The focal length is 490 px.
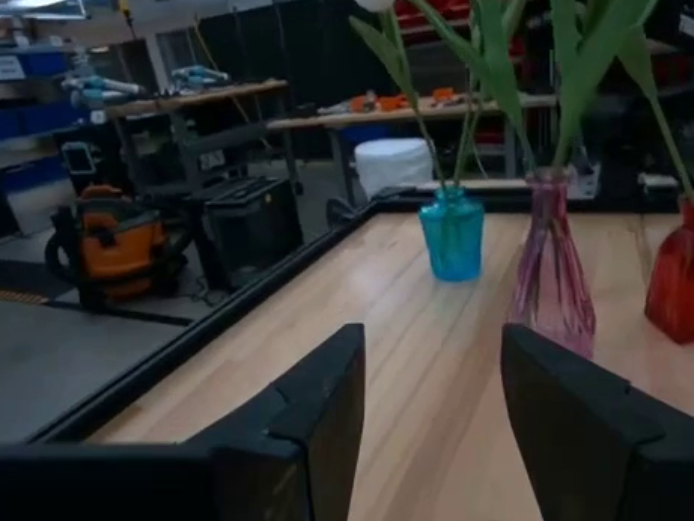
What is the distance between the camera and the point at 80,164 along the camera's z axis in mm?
3786

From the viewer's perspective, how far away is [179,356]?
464 mm

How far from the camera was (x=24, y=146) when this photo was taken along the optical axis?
4.604 m

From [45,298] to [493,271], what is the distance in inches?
125.03

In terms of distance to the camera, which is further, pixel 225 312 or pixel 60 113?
pixel 60 113

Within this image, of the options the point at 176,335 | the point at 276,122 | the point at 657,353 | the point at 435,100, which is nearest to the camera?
the point at 657,353

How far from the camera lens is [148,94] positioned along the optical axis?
3.822m

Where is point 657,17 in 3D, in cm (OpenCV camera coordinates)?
(37.3, -29.4, 55.0)

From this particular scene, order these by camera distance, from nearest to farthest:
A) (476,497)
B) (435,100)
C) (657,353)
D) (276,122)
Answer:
(476,497) < (657,353) < (435,100) < (276,122)

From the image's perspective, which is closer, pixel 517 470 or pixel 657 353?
pixel 517 470

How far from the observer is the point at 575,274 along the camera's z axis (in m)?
0.343

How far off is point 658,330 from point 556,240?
0.132 meters

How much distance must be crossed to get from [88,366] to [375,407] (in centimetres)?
221.9

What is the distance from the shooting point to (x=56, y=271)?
9.268 ft

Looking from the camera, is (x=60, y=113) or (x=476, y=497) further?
(x=60, y=113)

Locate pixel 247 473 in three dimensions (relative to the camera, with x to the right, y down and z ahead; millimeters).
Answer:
(-8, 18, 41)

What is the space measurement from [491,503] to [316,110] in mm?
3389

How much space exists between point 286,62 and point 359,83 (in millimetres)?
760

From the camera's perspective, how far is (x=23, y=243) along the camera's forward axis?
4.295 metres

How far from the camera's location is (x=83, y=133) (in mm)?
3706

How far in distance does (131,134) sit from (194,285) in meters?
1.514

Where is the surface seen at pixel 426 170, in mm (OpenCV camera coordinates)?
(441, -490, 2646)

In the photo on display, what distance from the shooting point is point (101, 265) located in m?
2.669
